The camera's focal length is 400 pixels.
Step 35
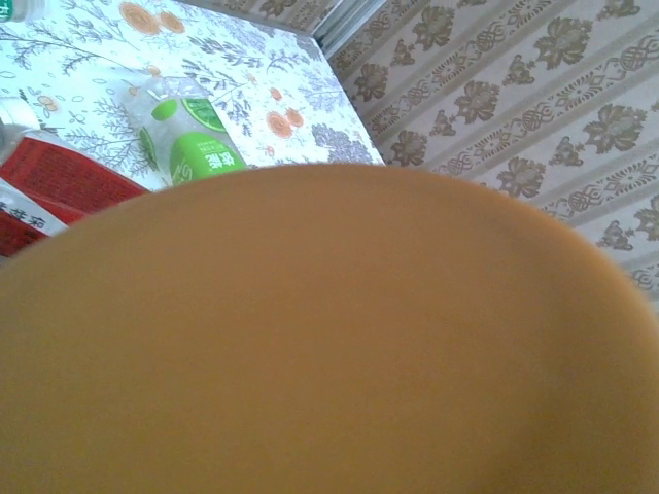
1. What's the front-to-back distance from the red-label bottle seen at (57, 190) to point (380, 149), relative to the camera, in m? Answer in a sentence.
Measured from the camera, point (380, 149) sits behind the red-label bottle seen at (57, 190) by 0.530 metres.
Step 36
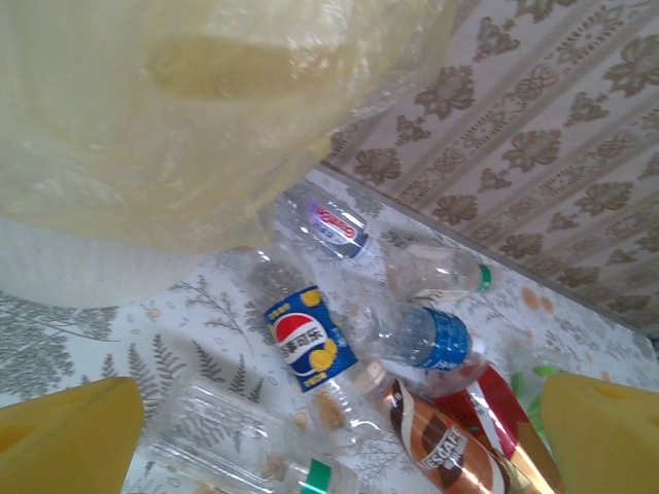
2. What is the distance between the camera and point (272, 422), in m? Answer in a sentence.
Point (272, 422) lies at roughly 0.340 metres from the camera.
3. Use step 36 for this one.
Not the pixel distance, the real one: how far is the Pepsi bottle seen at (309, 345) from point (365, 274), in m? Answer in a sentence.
The 3D distance between the Pepsi bottle seen at (309, 345) and point (365, 274) comes to 0.163 metres.
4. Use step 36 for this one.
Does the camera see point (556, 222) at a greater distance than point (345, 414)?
Yes
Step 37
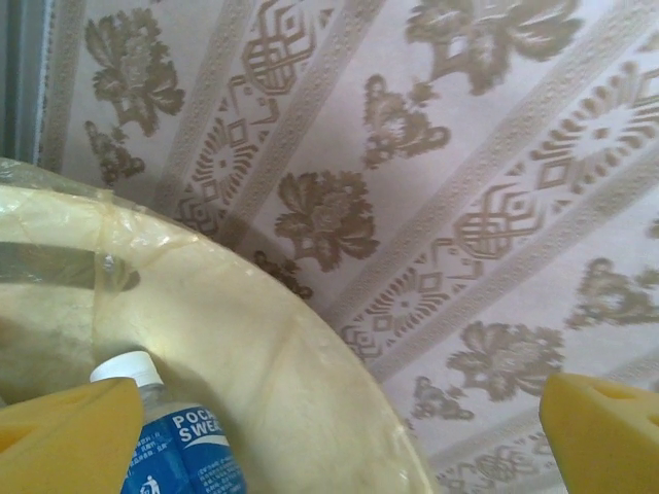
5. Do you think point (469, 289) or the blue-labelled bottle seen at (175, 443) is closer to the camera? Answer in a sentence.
Looking at point (469, 289) and the blue-labelled bottle seen at (175, 443), the camera sits closer to the blue-labelled bottle seen at (175, 443).
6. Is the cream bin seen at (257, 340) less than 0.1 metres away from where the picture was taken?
No
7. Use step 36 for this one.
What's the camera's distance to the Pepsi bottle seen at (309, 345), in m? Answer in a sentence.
From the lens, the Pepsi bottle seen at (309, 345) is about 0.331 metres away.
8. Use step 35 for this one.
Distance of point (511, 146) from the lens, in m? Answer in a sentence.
Looking through the camera, point (511, 146) is about 0.620 metres away.
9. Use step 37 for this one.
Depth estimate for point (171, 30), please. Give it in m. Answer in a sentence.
As far as I can tell, point (171, 30) is 0.212 metres from the camera.
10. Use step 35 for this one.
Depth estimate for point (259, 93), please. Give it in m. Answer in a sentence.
From the lens, point (259, 93) is about 0.504 metres away.
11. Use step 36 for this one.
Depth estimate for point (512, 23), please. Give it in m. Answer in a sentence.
The estimated depth of point (512, 23) from the camera is 0.386 metres.
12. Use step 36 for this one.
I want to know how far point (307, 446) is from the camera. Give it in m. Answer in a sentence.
Point (307, 446) has a depth from the camera of 0.345 metres.
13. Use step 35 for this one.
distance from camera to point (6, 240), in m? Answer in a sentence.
Point (6, 240) appears at a camera distance of 0.218 metres.
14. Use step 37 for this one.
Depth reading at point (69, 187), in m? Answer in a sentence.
The camera is separated from point (69, 187) by 0.150 metres.
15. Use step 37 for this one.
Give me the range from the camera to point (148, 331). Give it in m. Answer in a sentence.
Point (148, 331) is at a depth of 0.202 metres.
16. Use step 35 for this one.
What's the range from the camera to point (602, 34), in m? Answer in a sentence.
The z-distance from the camera to point (602, 34) is 0.525 metres.
